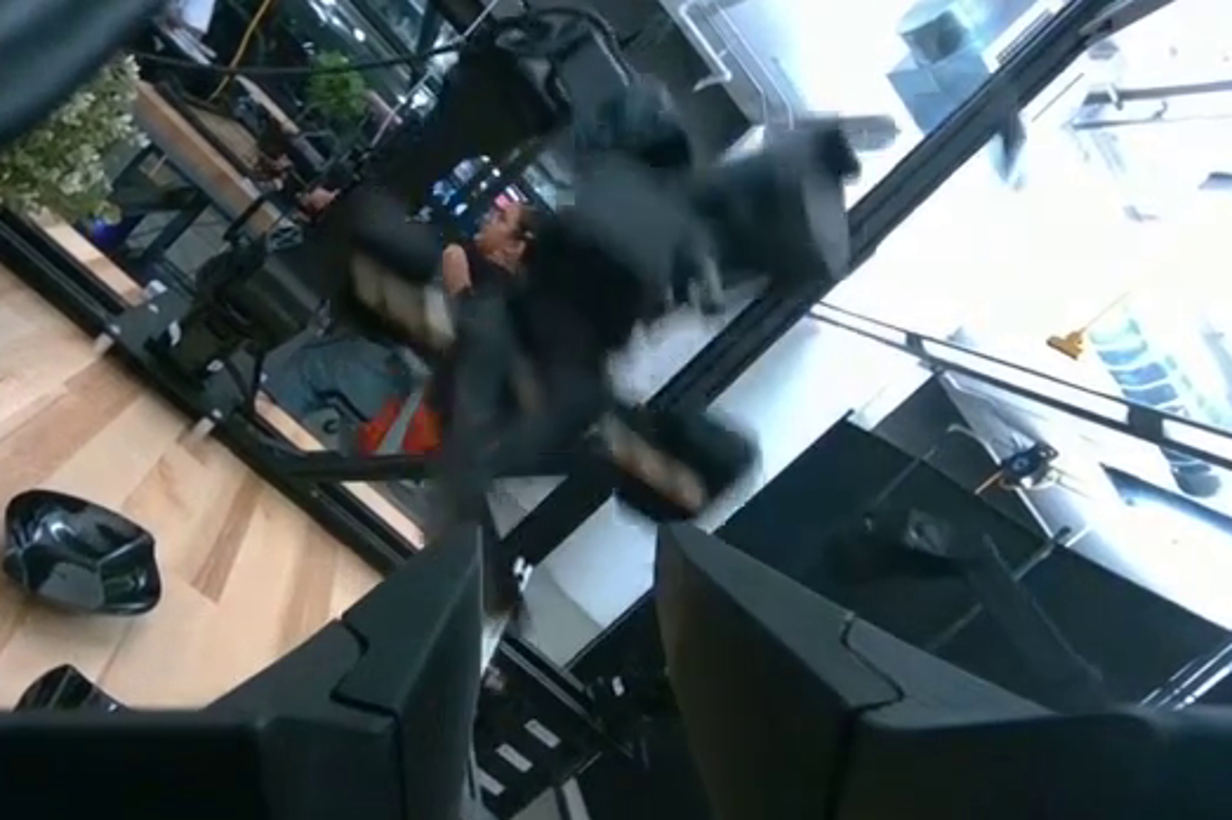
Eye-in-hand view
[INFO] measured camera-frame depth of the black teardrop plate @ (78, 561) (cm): 40.0
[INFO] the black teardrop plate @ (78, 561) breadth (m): 0.080
